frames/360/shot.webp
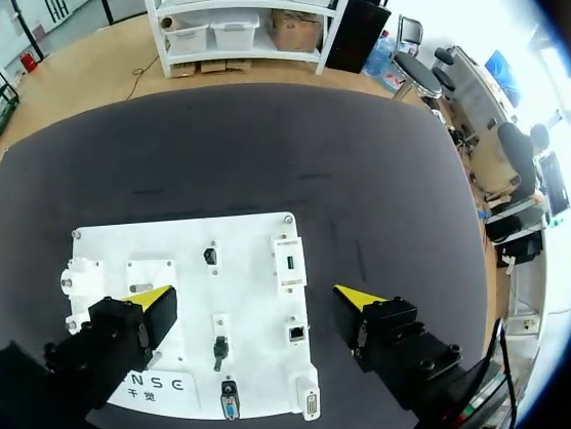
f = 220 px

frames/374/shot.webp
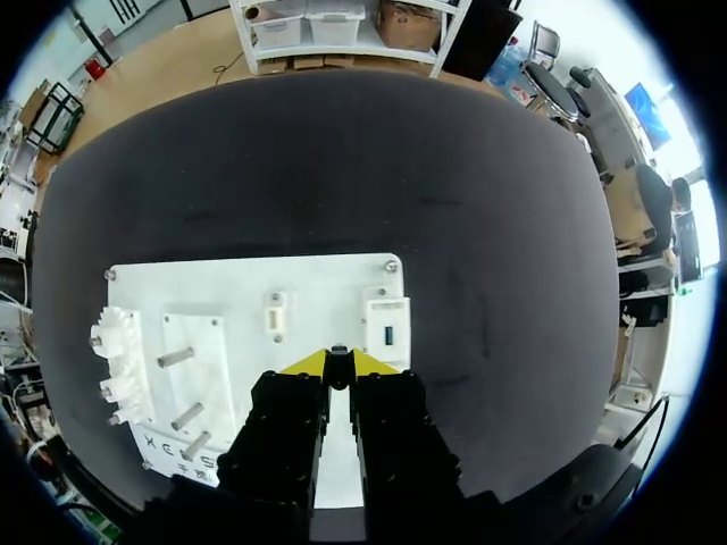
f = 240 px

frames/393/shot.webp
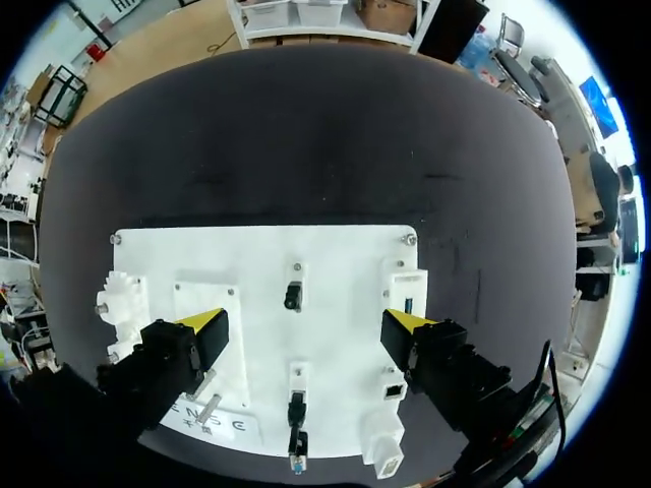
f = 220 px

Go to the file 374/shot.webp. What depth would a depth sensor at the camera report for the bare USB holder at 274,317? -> approx. 0.157 m
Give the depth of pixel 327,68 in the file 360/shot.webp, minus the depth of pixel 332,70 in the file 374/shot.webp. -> 1.110 m
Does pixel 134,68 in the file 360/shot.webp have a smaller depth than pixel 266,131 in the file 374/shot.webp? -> no
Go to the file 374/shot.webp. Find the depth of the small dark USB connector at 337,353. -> approx. 0.103 m
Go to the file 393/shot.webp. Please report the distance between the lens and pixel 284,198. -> approx. 0.165 m
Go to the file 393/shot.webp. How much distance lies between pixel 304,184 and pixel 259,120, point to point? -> approx. 0.076 m
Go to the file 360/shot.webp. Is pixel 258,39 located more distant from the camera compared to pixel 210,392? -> yes
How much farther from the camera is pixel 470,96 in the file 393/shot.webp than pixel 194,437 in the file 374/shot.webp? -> 0.031 m
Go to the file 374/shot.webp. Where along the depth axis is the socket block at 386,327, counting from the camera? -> approx. 0.153 m
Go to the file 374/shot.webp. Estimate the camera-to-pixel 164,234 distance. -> approx. 0.174 m
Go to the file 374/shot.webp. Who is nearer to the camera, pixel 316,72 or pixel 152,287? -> pixel 152,287
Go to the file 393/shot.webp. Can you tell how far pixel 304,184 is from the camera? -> approx. 0.166 m
